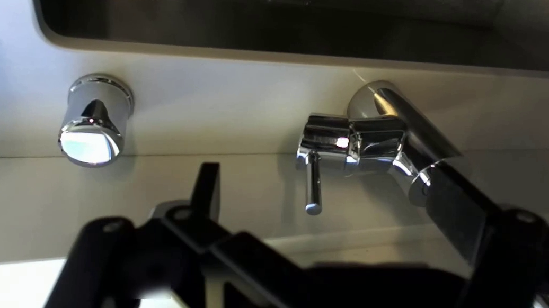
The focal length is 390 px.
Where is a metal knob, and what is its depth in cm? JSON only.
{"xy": [100, 110], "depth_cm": 25.8}
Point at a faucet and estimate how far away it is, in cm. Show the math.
Pixel: (378, 140)
Edge pixels: (297, 151), (448, 140)
Span in pixels = sqrt((448 - 297)**2 + (151 - 140)**2) = 151 px
Real span ~ 11.4 cm
Depth = focal length * real span / span in pixels = 390 * 11.4 / 151 = 29.4 cm
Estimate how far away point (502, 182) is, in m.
0.425
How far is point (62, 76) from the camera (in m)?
0.280
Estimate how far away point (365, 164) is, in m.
0.300
